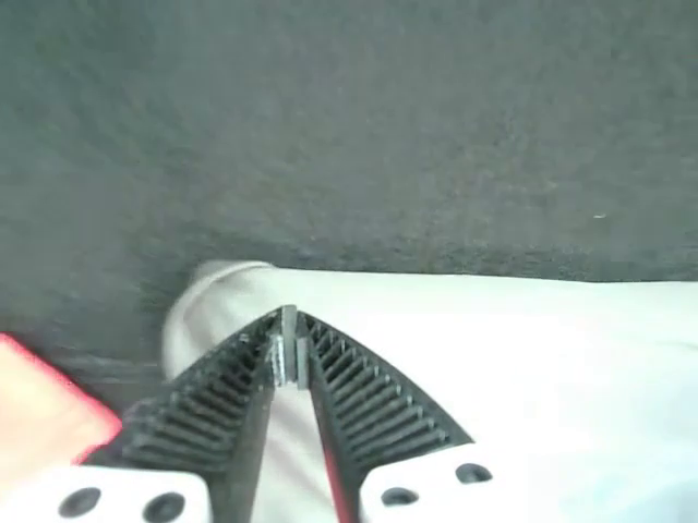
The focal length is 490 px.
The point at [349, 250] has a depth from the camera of 18.1 cm.
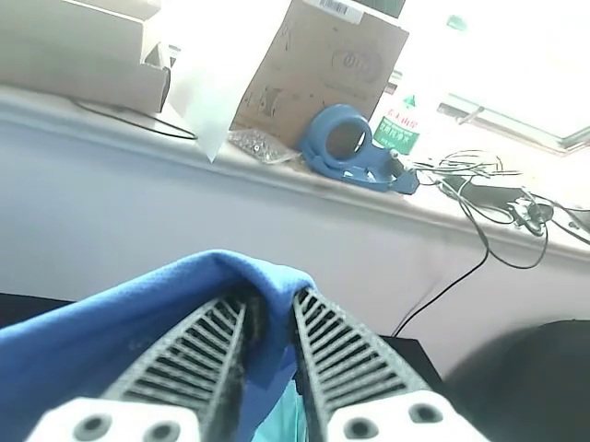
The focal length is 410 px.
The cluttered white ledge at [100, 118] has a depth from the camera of 43.9 cm.
